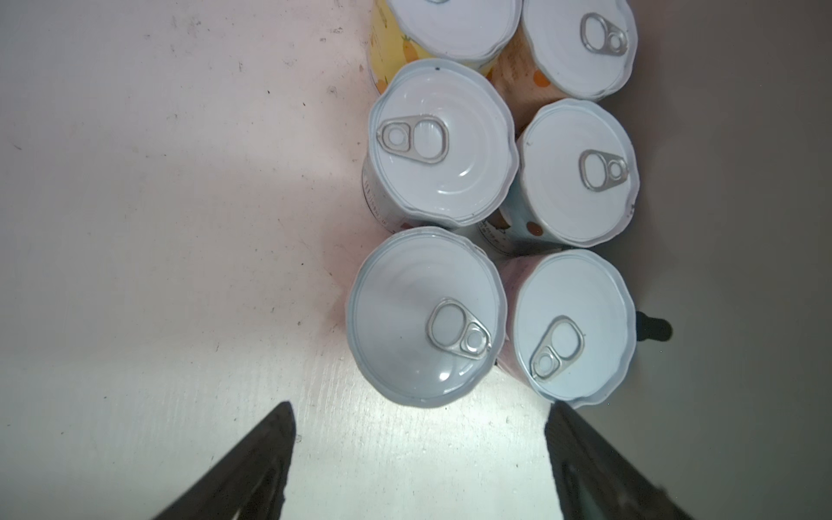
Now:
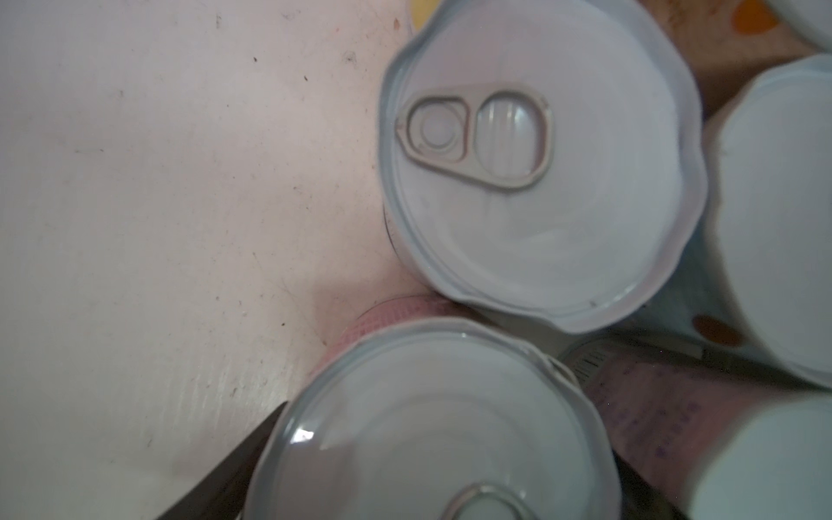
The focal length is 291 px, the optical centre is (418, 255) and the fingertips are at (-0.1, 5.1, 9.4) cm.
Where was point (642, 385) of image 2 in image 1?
[511, 266]
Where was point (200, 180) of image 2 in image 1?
[237, 173]
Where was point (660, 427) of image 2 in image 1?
[513, 279]
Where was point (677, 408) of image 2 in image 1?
[521, 269]
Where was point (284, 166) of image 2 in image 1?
[294, 161]
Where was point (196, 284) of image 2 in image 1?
[241, 242]
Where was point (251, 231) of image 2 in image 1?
[275, 205]
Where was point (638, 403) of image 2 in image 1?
[510, 273]
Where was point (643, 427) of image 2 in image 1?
[509, 281]
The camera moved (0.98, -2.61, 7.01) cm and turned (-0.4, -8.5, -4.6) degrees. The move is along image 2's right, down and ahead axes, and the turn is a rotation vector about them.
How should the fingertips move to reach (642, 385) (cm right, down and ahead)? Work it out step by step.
Match in image 1: (511, 266)
Lens distortion: small
With the camera's turn undone = (511, 266) rotated by (0.4, 8.5, 4.6) degrees = (560, 274)
Shift in y = 274 - 385 = -111 px
Pixels from centre = 274 - 255 = 19 px
Depth = (focal length · move down - pixels from centre · move ahead) / shift = (291 · (-2.61) - 19 · 7.01) / (-111) = (-759.51 - 133.19) / (-111) = -892.7 / (-111) = 8.0 cm
Right of the camera ≈ 6.2 cm
Down from the camera ≈ 3.4 cm
From the fingertips = (right, down, depth) - fingertips = (6.2, 3.4, 8.0) - (-0.1, 5.1, 9.4) = (6.3, -1.7, -1.4) cm
Between the fingers? no
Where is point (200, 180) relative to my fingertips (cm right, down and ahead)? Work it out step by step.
Match in image 1: (237, 173)
Lens distortion: small
With the camera's turn undone = (237, 173) rotated by (0.4, 8.5, 4.6) degrees = (298, 165)
Shift in x = 298 - 200 = 98 px
Pixels from centre = 298 - 418 = -120 px
Depth = (focal length · move right - pixels from centre · move ahead) / shift = (291 · 0.98 - (-120) · 7.01) / 98 = (285.18 - (-841.2)) / 98 = 1126.38 / 98 = 11.5 cm
Right of the camera ≈ -8.6 cm
Down from the camera ≈ -2.8 cm
From the fingertips = (right, down, depth) - fingertips = (-8.6, -2.8, 11.5) - (-0.1, 5.1, 9.4) = (-8.5, -7.9, 2.1) cm
Between the fingers? no
